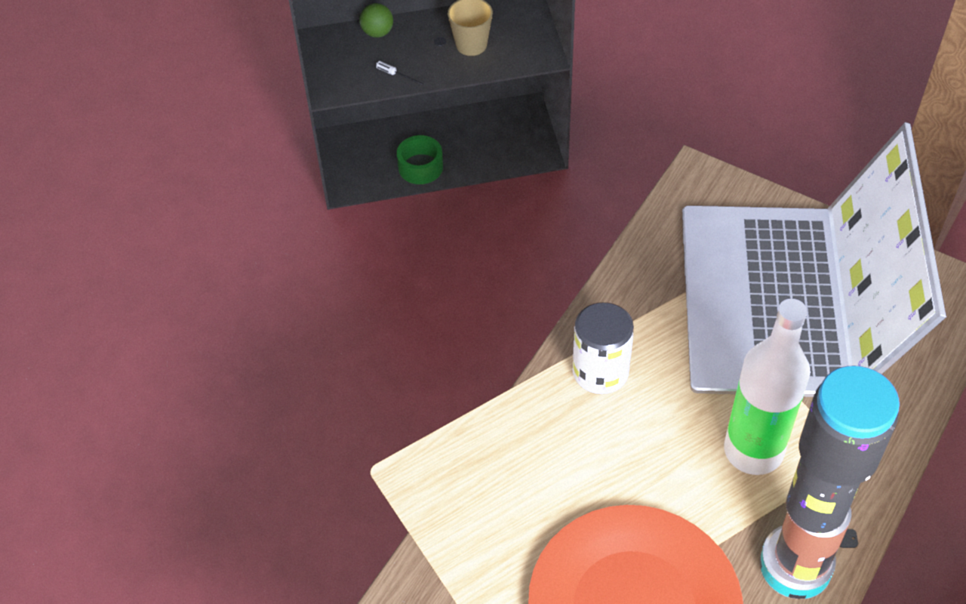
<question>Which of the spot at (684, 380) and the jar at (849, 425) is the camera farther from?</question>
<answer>the spot at (684, 380)</answer>
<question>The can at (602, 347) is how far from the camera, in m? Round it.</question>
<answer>1.7 meters</answer>
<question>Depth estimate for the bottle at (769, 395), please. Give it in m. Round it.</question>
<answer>1.5 meters</answer>
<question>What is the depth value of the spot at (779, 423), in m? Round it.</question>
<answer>1.6 meters</answer>
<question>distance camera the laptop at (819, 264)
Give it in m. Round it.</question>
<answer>1.8 meters</answer>
